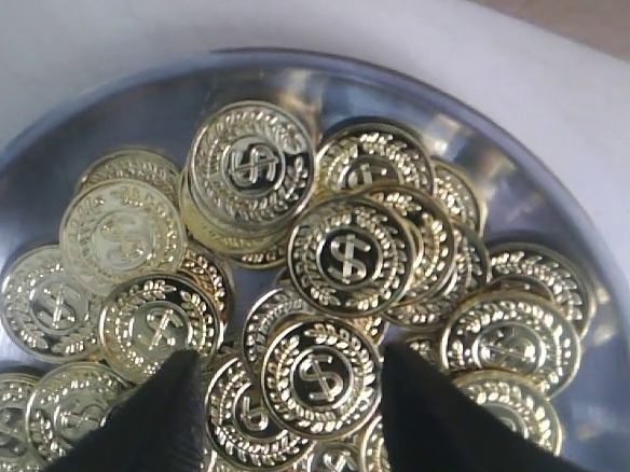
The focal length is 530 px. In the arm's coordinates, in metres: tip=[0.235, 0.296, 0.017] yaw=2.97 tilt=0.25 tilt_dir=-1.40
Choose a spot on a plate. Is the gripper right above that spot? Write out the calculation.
Plate: pixel (10, 210)
Spot straight below the gripper: (296, 344)
Error right in the image ≈ -0.083 m
Error up in the image ≈ 0.034 m
Image right, in the arm's axes = (cos(yaw), sin(yaw)) = (cos(2.97), sin(2.97)) = (-0.985, 0.171)
Image up, in the arm's axes = (-sin(yaw), cos(yaw)) = (-0.171, -0.985)
Move = error right × image right + error up × image up = -0.083 × (-0.985, 0.171) + 0.034 × (-0.171, -0.985) = (0.076, -0.048) m
Goal = tip + move = (0.235, 0.296) + (0.076, -0.048) = (0.311, 0.248) m
Length of the move = √(0.076² + (-0.048)²) = 0.090 m
Lined up (within 0.02 m)? 0.090 ≥ 0.02, so no
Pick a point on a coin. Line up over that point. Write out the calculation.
Coin: pixel (49, 313)
Spot straight below the gripper: (296, 344)
Error right in the image ≈ -0.073 m
Error up in the image ≈ 0.006 m
Image right, in the arm's axes = (cos(yaw), sin(yaw)) = (cos(2.97), sin(2.97)) = (-0.985, 0.171)
Image up, in the arm's axes = (-sin(yaw), cos(yaw)) = (-0.171, -0.985)
Move = error right × image right + error up × image up = -0.073 × (-0.985, 0.171) + 0.006 × (-0.171, -0.985) = (0.071, -0.018) m
Goal = tip + move = (0.235, 0.296) + (0.071, -0.018) = (0.306, 0.278) m
Length of the move = √(0.071² + (-0.018)²) = 0.073 m
Lined up before the move (within 0.02 m)? 0.073 ≥ 0.02, so no
